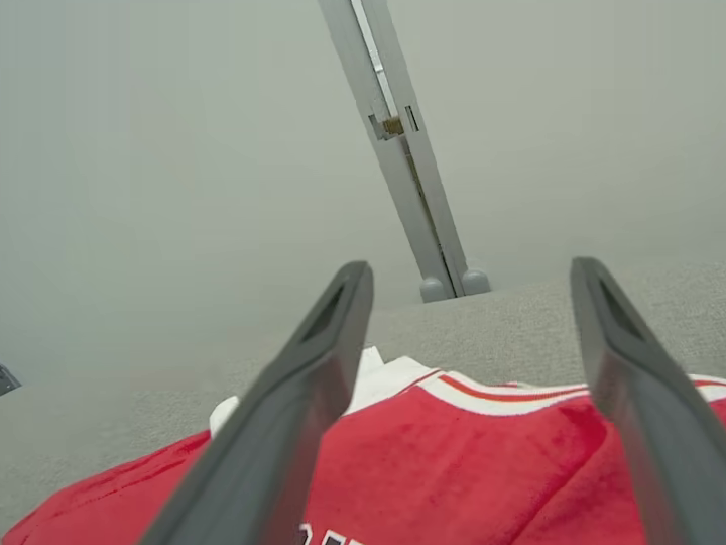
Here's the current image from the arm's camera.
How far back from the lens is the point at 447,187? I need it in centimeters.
That's 68.6 cm.
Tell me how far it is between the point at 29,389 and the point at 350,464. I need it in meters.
The distance is about 0.553 m.
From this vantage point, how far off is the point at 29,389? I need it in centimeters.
Maybe 63.7 cm.
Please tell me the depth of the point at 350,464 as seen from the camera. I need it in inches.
8.9 in.
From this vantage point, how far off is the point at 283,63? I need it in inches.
Estimated at 26.3 in.
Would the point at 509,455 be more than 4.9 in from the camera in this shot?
yes
